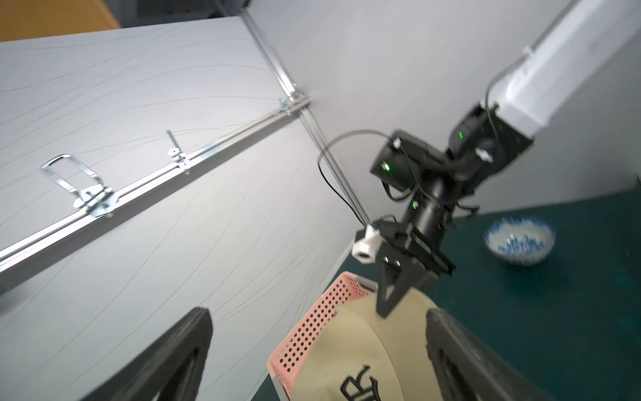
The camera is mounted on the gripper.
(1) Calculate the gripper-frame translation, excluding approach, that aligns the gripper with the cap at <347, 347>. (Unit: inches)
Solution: 1.4 in right / 7.0 in down
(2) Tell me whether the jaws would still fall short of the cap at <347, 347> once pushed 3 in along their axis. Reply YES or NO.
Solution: YES
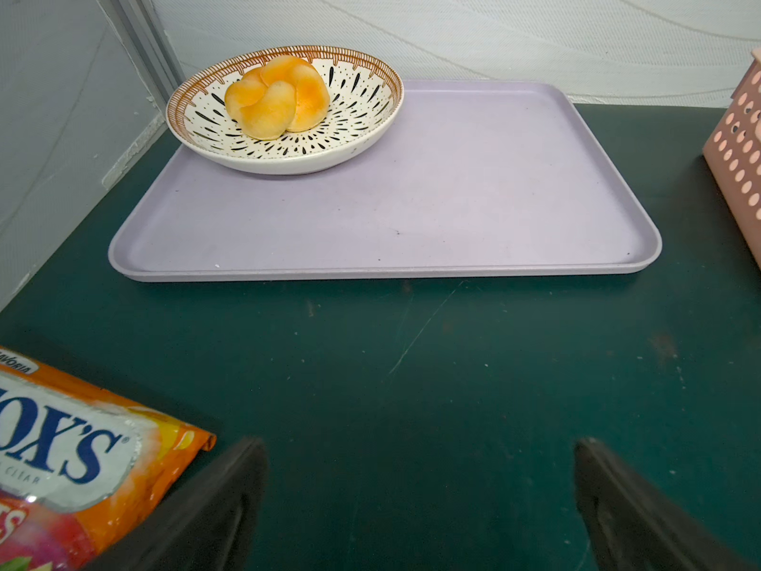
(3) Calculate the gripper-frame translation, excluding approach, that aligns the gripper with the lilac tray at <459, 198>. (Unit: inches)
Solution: 1.3 in right / 0.9 in up
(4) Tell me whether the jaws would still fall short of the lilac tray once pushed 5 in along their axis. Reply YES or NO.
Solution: YES
